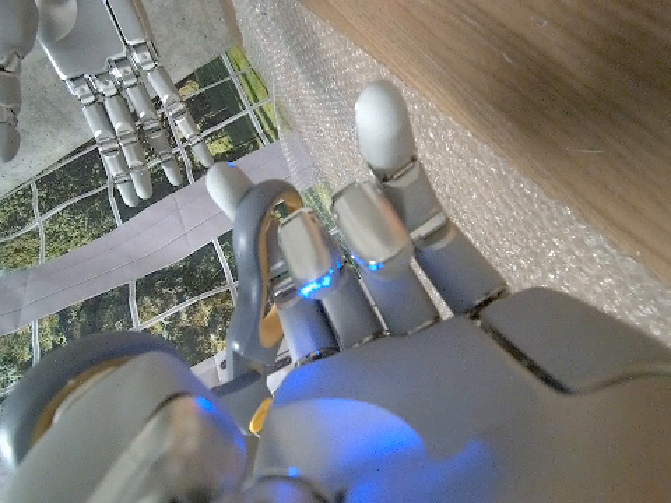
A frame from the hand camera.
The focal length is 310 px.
So how far away from us is the spot at pixel <210, 348> in this picture? Report lengths in centimetres. Return JSON.
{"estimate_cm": 57.0}

Which is nearest the camera out of the spot at pixel <11, 266> and the spot at pixel <597, 154>? Return JSON.
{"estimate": "spot at pixel <597, 154>"}

Which of the spot at pixel <87, 306> or the spot at pixel <536, 185> is the shorter distance from the camera? Return JSON.
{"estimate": "spot at pixel <536, 185>"}

i need the depth for the spot at pixel <46, 324>
Report lengths in centimetres. Return JSON.
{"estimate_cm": 59.3}

Distance, the spot at pixel <210, 348> to the spot at pixel <512, 222>? Report lengths in centimetres. Return JSON.
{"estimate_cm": 52.8}

Is the spot at pixel <512, 222> more than 50 centimetres from where the picture was taken? Return JSON.
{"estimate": false}

